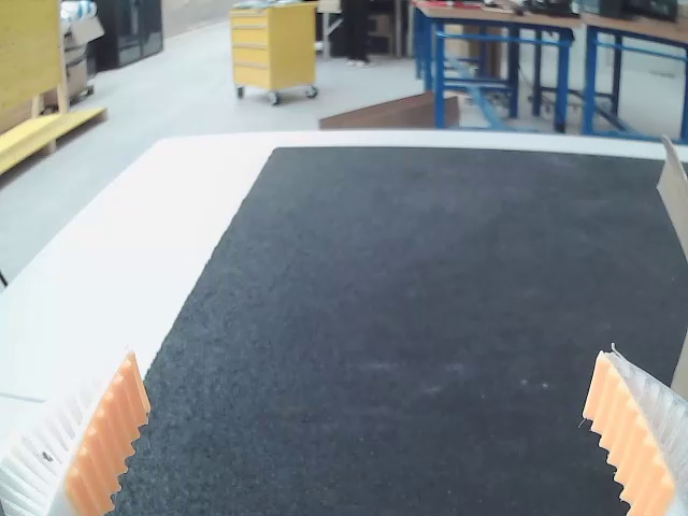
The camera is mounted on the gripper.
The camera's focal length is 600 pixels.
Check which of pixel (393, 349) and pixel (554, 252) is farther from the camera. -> pixel (554, 252)
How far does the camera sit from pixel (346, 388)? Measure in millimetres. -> 418
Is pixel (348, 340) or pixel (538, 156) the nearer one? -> pixel (348, 340)
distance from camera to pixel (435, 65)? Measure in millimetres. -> 2868
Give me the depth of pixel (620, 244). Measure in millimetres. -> 626
